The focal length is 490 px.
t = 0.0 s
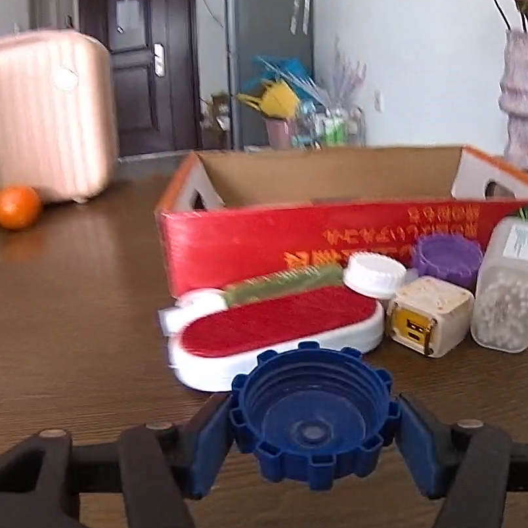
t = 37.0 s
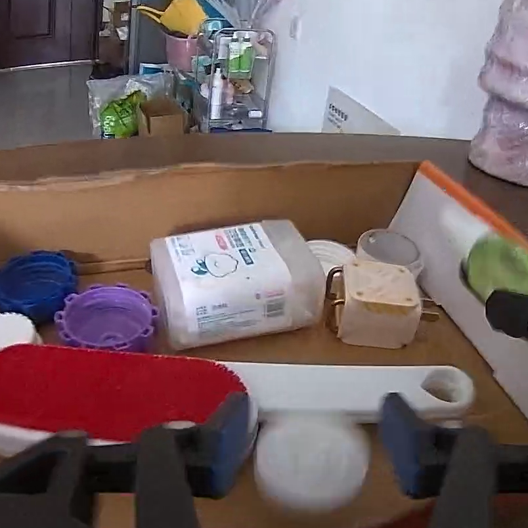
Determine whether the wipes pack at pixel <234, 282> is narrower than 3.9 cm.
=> Nope
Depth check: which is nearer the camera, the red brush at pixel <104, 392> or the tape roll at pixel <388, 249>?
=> The red brush
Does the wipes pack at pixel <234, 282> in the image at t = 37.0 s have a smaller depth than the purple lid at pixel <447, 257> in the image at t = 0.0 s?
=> Yep
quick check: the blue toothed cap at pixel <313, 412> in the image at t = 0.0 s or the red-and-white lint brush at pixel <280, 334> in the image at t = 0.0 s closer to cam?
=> The blue toothed cap
